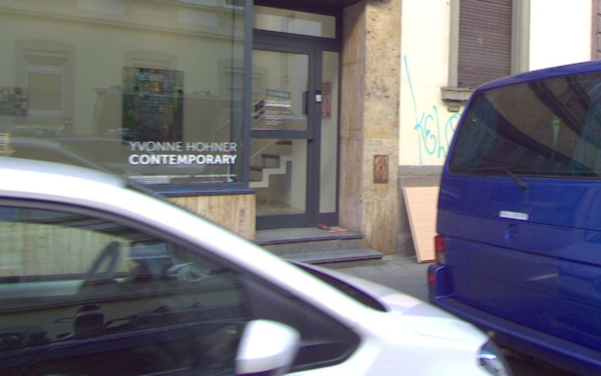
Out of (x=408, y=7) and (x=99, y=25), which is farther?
(x=99, y=25)

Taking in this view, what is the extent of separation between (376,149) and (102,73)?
19.4 ft

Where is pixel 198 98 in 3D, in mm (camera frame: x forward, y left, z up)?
(10717, 1906, 1637)

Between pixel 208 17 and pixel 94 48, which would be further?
pixel 208 17

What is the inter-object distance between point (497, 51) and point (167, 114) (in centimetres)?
610

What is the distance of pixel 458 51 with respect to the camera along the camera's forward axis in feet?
22.6

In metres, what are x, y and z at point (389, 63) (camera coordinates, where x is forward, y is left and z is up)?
(6.27, -1.03, 1.39)

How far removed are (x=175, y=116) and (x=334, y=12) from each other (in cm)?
484

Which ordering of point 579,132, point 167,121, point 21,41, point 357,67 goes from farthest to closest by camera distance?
point 167,121 → point 21,41 → point 357,67 → point 579,132

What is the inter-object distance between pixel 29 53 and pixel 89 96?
1.10m

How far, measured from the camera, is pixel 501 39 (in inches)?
280

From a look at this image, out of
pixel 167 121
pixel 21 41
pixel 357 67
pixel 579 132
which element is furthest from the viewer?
pixel 167 121

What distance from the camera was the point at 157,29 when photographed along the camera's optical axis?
1030 centimetres

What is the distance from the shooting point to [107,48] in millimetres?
10046

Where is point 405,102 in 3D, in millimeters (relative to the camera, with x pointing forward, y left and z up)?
(6436, -1256, 976)

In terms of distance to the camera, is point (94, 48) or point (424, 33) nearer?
point (424, 33)

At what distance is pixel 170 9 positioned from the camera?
10368 millimetres

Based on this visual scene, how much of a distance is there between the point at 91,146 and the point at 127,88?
1139mm

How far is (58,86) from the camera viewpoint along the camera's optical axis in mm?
9818

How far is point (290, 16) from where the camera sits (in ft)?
27.0

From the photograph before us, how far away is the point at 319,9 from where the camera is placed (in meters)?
6.62

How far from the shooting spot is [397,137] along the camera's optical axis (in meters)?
6.48

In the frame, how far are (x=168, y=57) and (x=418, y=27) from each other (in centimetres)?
557
